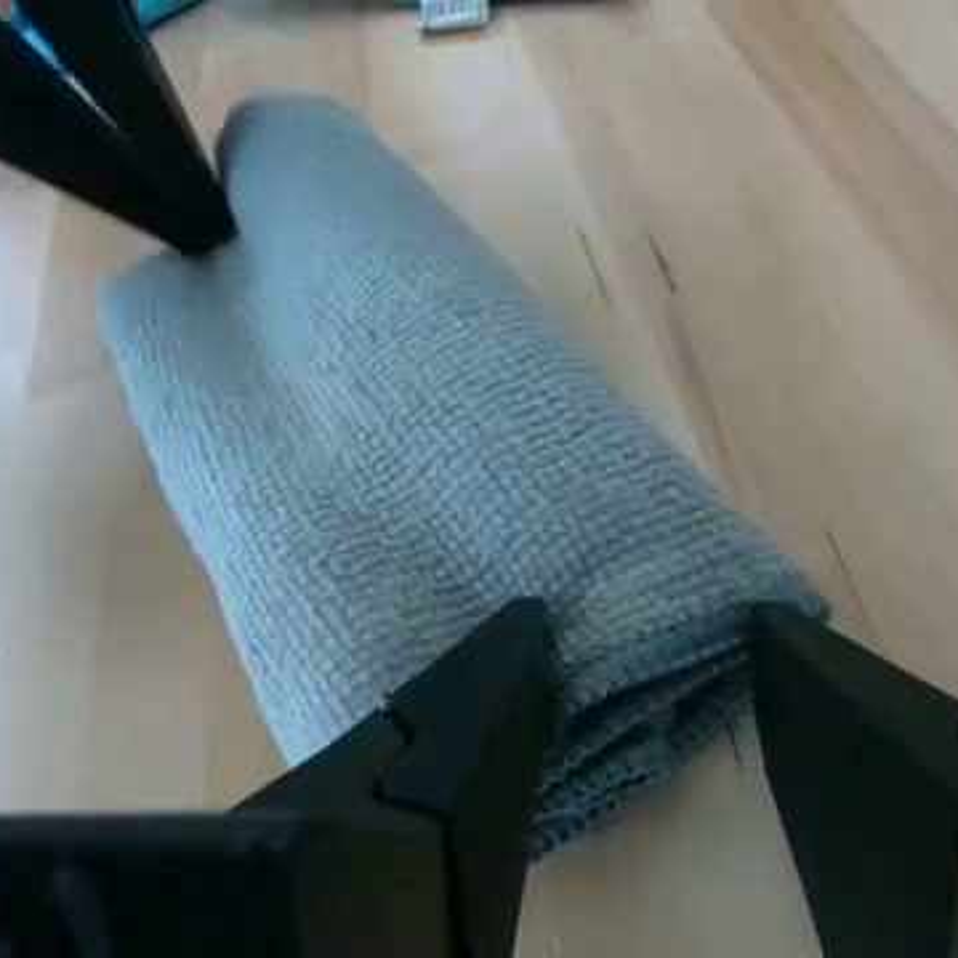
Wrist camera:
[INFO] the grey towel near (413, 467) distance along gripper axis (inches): 0.6
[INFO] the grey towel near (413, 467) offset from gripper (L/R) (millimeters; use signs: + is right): -32
